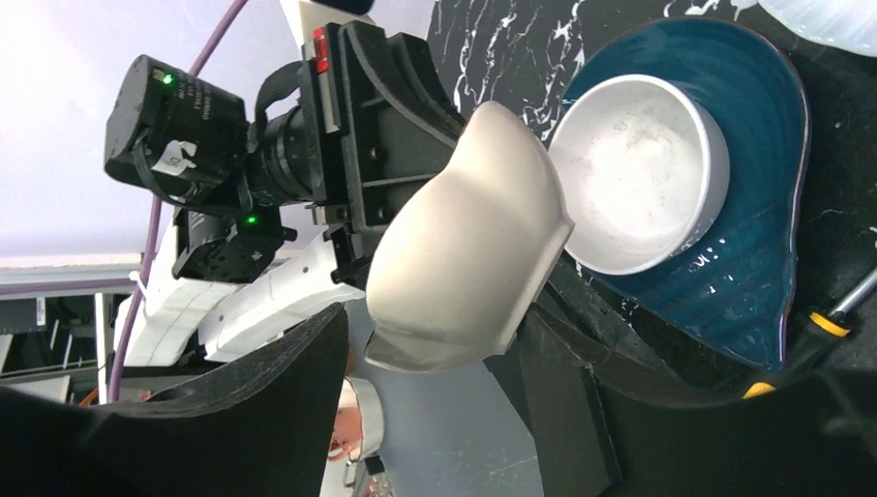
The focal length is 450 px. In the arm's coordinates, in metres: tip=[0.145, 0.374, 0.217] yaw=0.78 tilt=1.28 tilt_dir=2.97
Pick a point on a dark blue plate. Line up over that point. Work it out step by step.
Dark blue plate: at (720, 290)
Going straight down, the gripper lands at: (734, 291)
Gap right in the image ≈ -0.008 m
Gap up in the image ≈ 0.000 m
Image right, in the arm's axes = (cos(yaw), sin(yaw)) = (cos(0.78), sin(0.78)) = (0.711, 0.703)
Image up, in the arm's axes = (-sin(yaw), cos(yaw)) = (-0.703, 0.711)
Move = gap right × image right + gap up × image up = -0.008 × (0.711, 0.703) + 0.000 × (-0.703, 0.711) = (-0.006, -0.006) m
Goal = tip + move = (0.145, 0.374) + (-0.006, -0.006) = (0.139, 0.368) m
Length of the move = √((-0.006)² + (-0.006)²) = 0.008 m
Lined up before moving (within 0.02 m)? 0.008 < 0.02, so yes
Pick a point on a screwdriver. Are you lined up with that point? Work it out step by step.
Screwdriver: at (823, 326)
Going straight down, the gripper lands at: (734, 291)
Gap right in the image ≈ 0.035 m
Gap up in the image ≈ -0.015 m
Image right, in the arm's axes = (cos(yaw), sin(yaw)) = (cos(0.78), sin(0.78)) = (0.711, 0.703)
Image up, in the arm's axes = (-sin(yaw), cos(yaw)) = (-0.703, 0.711)
Move = gap right × image right + gap up × image up = 0.035 × (0.711, 0.703) + (-0.015) × (-0.703, 0.711) = (0.035, 0.014) m
Goal = tip + move = (0.145, 0.374) + (0.035, 0.014) = (0.180, 0.388) m
Length of the move = √(0.035² + 0.014²) = 0.038 m
Lined up (within 0.02 m)? 0.038 ≥ 0.02, so no
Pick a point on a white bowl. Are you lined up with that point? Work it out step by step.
White bowl: at (637, 150)
Going straight down, the gripper lands at: (734, 291)
Gap right in the image ≈ -0.056 m
Gap up in the image ≈ 0.087 m
Image right, in the arm's axes = (cos(yaw), sin(yaw)) = (cos(0.78), sin(0.78)) = (0.711, 0.703)
Image up, in the arm's axes = (-sin(yaw), cos(yaw)) = (-0.703, 0.711)
Move = gap right × image right + gap up × image up = -0.056 × (0.711, 0.703) + 0.087 × (-0.703, 0.711) = (-0.101, 0.022) m
Goal = tip + move = (0.145, 0.374) + (-0.101, 0.022) = (0.044, 0.396) m
Length of the move = √((-0.101)² + 0.022²) = 0.103 m
Lined up (within 0.02 m)? 0.103 ≥ 0.02, so no
